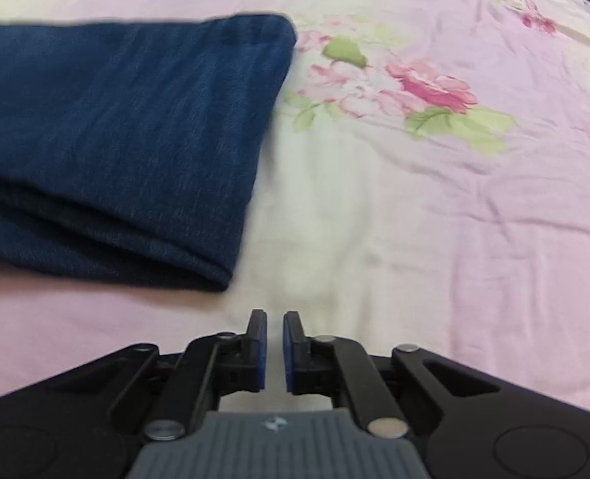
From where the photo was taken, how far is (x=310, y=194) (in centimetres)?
20.9

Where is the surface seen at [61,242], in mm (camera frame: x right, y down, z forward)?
(-122, 2, 173)

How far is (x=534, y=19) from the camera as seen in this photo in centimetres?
40.9

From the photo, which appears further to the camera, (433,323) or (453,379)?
(433,323)

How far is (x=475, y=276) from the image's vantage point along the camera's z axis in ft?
0.629

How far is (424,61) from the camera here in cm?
29.7

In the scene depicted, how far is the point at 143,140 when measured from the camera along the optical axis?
0.649 feet

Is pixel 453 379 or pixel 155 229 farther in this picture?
pixel 155 229

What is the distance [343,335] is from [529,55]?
0.404 meters

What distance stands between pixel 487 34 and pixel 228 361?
17.38 inches

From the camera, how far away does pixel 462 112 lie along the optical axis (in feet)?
0.868

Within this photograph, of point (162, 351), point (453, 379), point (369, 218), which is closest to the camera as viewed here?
point (453, 379)

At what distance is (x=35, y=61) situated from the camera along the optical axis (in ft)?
0.787

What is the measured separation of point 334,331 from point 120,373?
113 millimetres

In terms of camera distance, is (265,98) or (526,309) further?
(265,98)

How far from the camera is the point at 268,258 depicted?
18.7 cm

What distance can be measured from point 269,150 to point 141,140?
2.99 inches

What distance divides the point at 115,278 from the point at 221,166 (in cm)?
7.9

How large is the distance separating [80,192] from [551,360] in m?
0.270

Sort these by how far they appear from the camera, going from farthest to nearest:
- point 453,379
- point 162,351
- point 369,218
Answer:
1. point 369,218
2. point 162,351
3. point 453,379

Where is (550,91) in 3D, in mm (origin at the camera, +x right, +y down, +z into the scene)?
(272, -155, 315)

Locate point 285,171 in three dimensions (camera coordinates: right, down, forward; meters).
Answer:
(-0.005, -0.039, 0.216)

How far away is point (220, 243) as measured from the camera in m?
0.178
